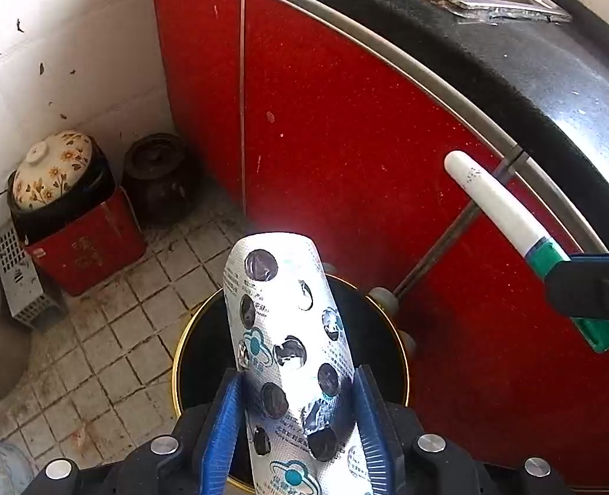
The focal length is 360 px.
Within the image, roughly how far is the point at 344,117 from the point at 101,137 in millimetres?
753

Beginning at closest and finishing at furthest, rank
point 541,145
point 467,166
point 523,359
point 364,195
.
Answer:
point 467,166
point 541,145
point 523,359
point 364,195

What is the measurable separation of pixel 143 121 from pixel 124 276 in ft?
1.428

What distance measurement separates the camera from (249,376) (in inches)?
4.08

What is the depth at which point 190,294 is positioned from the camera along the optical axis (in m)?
0.888

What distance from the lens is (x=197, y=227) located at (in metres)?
0.986

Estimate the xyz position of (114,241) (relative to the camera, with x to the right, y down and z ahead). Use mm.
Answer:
(-462, -23, 792)

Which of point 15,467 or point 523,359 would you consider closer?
point 523,359

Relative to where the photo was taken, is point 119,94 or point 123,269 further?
point 123,269

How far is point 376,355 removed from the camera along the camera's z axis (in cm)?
40.6

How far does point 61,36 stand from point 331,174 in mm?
669

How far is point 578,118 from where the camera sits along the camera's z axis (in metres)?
0.183

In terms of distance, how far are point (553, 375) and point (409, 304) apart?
224 mm

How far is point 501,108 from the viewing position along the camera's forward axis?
0.194 meters

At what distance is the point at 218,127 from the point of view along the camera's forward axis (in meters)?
0.708

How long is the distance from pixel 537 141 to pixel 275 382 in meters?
0.207

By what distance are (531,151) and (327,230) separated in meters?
0.390

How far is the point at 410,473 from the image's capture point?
0.064 metres

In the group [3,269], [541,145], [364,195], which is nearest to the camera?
[541,145]

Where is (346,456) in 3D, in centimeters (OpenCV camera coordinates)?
(1.3, 6.1, 9.3)

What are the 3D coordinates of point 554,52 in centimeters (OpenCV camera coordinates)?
(23.8, -19.5, 24.5)

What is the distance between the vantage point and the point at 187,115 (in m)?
0.836

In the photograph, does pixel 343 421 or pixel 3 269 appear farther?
pixel 3 269
